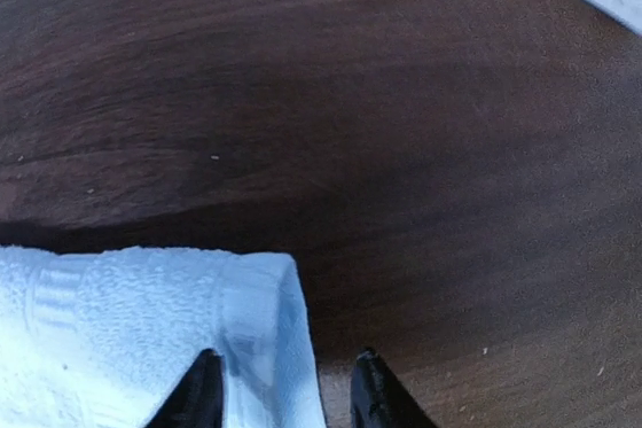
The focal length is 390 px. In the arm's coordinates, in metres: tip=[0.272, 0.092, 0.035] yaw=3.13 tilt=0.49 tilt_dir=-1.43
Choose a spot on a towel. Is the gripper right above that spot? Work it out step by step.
Towel: at (34, 343)
Spot straight below the gripper: (287, 366)
Gap right in the picture ~ -0.089 m
Gap up in the picture ~ -0.008 m, ignoring height (the point only appears above the landing spot because of the viewpoint)
Picture right, in the arm's axes = (cos(yaw), sin(yaw)) = (cos(3.13), sin(3.13)) = (-1.000, 0.012)
Picture up, in the arm's axes = (-sin(yaw), cos(yaw)) = (-0.012, -1.000)
Move = gap right * picture right + gap up * picture up = -0.089 * (-1.000, 0.012) + (-0.008) * (-0.012, -1.000) = (0.089, 0.007) m
Target = tip + move = (0.272, 0.092) + (0.089, 0.007) = (0.361, 0.099) m
Distance to move = sqrt(0.089**2 + 0.007**2) = 0.089 m
Lined up (within 0.02 m)? 0.089 >= 0.02, so no
